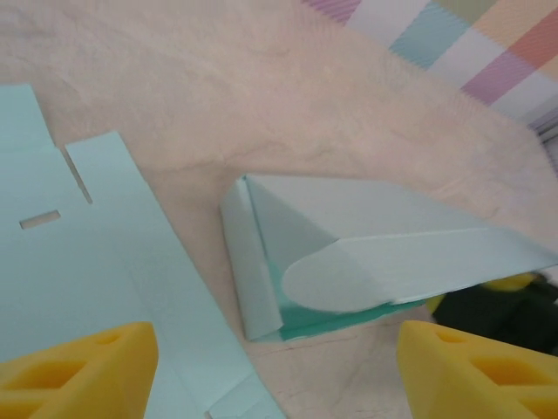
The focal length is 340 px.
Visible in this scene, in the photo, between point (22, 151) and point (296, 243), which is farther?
point (22, 151)

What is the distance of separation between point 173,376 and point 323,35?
1.433 ft

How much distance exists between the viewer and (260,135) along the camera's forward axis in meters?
0.32

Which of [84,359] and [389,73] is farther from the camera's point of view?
[389,73]

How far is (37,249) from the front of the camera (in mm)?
193

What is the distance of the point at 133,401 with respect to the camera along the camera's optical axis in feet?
0.27

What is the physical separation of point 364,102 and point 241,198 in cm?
27.1

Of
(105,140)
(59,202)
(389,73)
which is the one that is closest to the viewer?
(59,202)

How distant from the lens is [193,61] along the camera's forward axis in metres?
0.32

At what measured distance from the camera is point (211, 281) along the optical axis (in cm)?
23.2

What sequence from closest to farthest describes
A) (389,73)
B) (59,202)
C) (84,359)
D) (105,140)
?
(84,359) → (59,202) → (105,140) → (389,73)

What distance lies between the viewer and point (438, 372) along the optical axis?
0.07 m

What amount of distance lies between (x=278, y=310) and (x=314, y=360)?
0.241 ft

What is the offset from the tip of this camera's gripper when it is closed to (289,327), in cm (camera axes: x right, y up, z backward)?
(0.8, -3.2, -10.3)

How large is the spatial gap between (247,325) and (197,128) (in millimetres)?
162

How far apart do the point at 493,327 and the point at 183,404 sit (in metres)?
0.19

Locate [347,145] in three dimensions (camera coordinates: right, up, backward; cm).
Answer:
(7.9, 7.1, -37.1)

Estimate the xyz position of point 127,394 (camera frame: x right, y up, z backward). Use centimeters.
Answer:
(-3.4, -4.2, -7.8)

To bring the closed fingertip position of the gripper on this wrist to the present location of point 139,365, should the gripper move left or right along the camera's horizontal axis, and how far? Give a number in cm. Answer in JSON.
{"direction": "left", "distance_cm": 3.4}

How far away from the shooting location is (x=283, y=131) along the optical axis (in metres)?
0.33

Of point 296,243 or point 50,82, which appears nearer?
point 296,243

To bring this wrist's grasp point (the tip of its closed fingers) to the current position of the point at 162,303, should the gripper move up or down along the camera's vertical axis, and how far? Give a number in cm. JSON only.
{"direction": "down", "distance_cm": 2.2}

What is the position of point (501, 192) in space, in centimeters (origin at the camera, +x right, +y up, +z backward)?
(33.1, 2.6, -49.4)

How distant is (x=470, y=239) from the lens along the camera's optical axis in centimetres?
19.4

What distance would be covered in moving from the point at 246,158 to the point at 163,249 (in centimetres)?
11.0

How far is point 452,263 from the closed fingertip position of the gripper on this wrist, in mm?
109

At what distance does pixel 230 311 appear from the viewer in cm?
22.9
